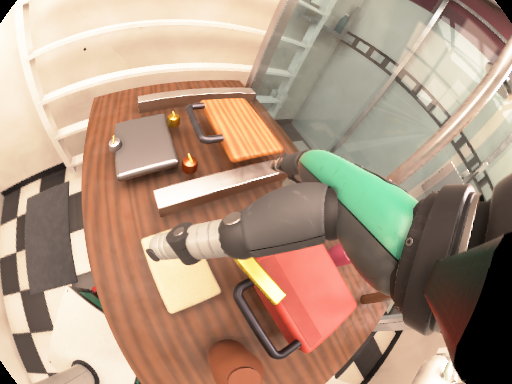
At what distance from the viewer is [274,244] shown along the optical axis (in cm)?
9.5

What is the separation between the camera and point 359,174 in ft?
0.282

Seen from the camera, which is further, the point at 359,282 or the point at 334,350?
the point at 359,282

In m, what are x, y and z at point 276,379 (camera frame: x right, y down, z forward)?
(0.038, 0.347, 0.214)

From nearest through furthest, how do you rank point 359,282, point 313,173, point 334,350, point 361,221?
point 361,221 < point 313,173 < point 334,350 < point 359,282

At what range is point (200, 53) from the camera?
93.2 centimetres

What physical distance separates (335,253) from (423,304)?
34.4 centimetres

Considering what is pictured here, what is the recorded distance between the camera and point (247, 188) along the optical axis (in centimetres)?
40.5

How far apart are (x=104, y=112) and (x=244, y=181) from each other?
49.1 cm

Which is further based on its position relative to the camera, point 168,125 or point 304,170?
point 168,125

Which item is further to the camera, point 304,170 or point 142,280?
point 142,280

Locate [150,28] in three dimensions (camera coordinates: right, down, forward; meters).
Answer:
(-0.585, -0.906, 0.614)

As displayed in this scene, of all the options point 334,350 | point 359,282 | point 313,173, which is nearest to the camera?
point 313,173

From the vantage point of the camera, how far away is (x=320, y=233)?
0.292ft

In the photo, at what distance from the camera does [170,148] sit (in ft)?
1.173

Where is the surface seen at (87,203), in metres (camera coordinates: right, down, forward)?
(-0.346, 0.024, 0.267)

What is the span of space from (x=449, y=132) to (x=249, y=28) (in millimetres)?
1104

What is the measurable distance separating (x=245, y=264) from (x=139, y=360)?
10.42 inches

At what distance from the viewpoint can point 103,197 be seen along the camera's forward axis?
289 millimetres

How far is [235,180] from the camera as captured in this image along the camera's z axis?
0.369 metres

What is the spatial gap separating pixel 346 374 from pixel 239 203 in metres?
1.641

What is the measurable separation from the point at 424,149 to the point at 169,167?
456 mm

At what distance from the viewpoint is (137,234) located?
0.284 meters
